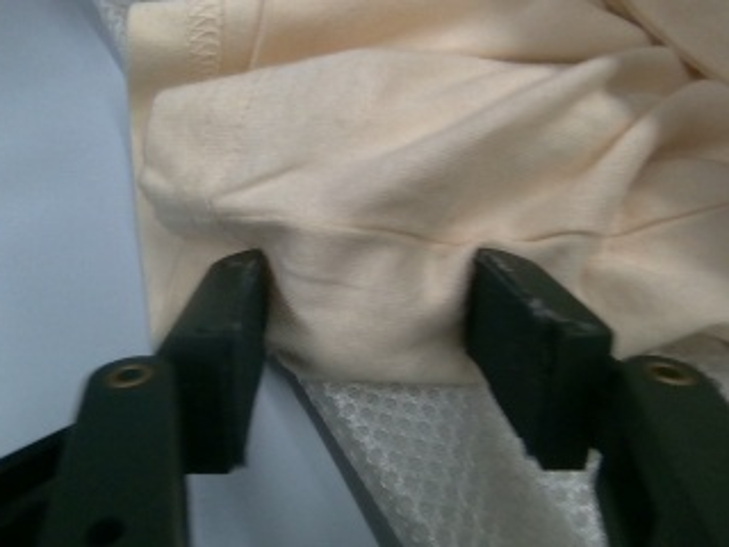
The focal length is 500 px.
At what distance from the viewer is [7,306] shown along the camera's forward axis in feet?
0.365

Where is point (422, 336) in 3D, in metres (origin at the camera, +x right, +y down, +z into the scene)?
(0.010, 0.011, 0.089)

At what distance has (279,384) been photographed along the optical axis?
9.3cm

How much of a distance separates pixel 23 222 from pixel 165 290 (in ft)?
0.176

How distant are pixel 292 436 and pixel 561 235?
66 mm

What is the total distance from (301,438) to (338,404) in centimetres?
1.7

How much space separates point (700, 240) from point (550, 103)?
0.126 ft

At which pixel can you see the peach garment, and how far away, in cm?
[429, 194], 8.8 cm

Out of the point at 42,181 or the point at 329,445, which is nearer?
the point at 329,445

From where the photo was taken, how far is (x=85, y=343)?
0.109 meters

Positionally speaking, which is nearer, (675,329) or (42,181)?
(675,329)

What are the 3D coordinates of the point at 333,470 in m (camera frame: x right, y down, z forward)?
(-0.006, 0.039, 0.097)

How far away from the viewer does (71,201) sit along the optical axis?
12.3cm

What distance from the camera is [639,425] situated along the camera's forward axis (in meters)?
0.062

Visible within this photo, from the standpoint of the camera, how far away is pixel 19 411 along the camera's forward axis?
0.335ft

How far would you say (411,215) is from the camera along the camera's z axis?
8.9 cm

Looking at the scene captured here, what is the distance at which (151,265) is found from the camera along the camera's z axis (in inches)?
4.07
